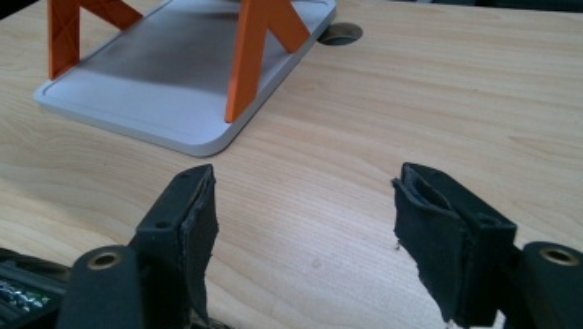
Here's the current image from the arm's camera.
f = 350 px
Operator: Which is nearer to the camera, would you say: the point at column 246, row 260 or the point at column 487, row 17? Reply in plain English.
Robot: That's the point at column 246, row 260.
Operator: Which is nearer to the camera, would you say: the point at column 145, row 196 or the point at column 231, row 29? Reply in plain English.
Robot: That's the point at column 145, row 196.
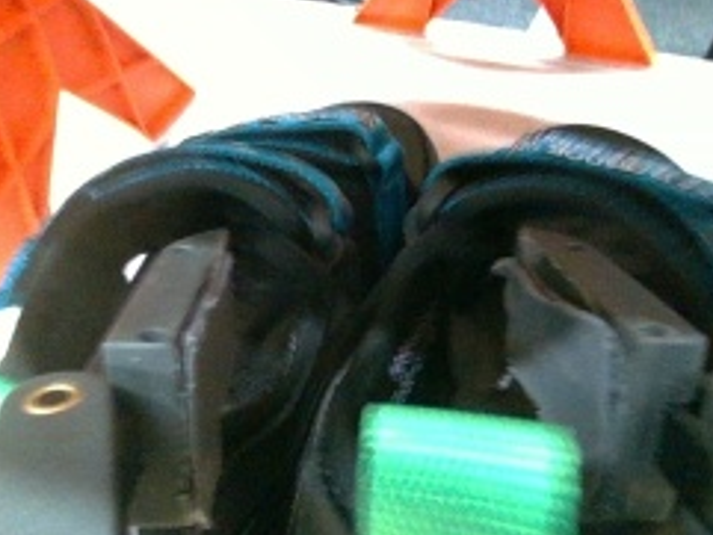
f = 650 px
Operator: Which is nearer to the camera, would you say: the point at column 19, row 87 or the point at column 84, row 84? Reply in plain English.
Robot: That's the point at column 19, row 87.
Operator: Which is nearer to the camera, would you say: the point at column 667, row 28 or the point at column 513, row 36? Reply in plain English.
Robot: That's the point at column 513, row 36.
